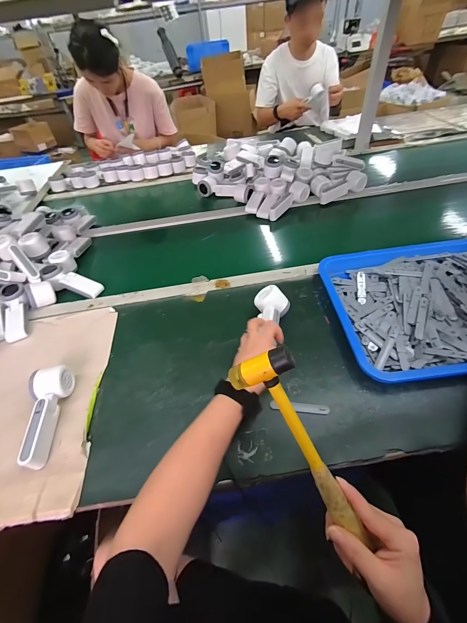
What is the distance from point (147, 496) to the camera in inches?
12.10

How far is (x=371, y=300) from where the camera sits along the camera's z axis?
23.05 inches

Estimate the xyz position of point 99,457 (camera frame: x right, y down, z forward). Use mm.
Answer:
(-215, 234, 454)

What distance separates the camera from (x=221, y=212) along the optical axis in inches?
37.86

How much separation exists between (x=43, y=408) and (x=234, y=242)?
72.4 centimetres

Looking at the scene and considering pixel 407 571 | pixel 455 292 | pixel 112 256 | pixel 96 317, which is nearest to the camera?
pixel 407 571

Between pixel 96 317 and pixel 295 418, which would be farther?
pixel 96 317

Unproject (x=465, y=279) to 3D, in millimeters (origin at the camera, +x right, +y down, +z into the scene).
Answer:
(473, -65, 578)

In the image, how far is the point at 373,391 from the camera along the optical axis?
482 mm

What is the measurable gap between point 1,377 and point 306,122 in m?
1.879

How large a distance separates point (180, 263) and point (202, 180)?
1.029ft

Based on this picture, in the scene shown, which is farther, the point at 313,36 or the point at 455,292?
the point at 313,36

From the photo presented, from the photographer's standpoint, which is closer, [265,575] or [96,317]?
[96,317]

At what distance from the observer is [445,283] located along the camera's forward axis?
1.856ft

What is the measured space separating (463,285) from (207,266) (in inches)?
27.99

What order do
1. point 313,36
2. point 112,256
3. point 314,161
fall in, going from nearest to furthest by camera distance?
point 112,256, point 314,161, point 313,36

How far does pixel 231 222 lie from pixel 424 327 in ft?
2.122

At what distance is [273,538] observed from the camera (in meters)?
0.932

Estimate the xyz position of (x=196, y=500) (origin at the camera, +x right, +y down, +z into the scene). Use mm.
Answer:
(-42, 215, 323)

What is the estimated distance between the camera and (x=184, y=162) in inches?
48.22

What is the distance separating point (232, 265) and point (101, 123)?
1100 mm

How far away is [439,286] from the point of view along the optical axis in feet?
1.834

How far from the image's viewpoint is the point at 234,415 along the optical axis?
14.72 inches
